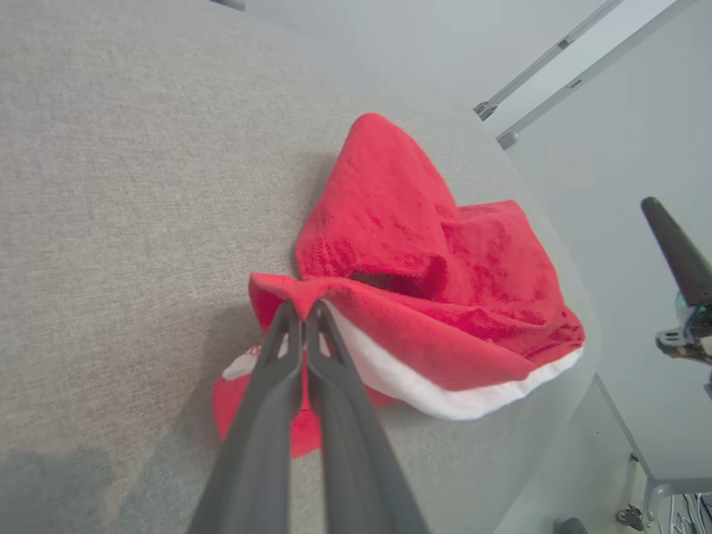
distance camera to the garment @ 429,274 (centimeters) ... 22.2
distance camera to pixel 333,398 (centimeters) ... 7.3
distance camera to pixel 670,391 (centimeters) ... 110.5
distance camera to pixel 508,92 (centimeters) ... 125.9
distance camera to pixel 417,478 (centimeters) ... 21.6
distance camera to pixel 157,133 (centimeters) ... 19.1
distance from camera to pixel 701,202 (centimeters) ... 100.1
